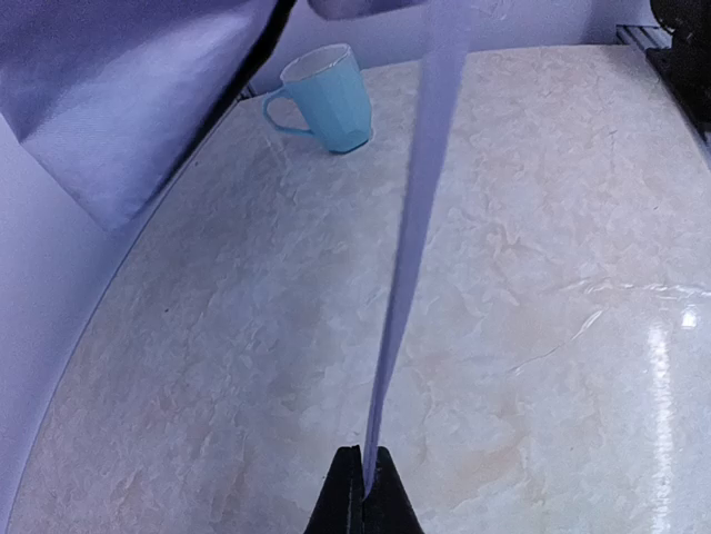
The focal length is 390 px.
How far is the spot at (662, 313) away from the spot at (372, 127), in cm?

Approximately 38.0 centimetres

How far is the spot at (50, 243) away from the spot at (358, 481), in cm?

Approximately 53.6 centimetres

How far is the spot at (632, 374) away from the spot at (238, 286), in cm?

Approximately 34.1 centimetres

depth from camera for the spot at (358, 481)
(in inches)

Approximately 3.1 inches

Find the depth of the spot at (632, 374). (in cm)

Approximately 19.8 centimetres

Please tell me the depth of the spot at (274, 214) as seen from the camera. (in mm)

Approximately 424 millimetres

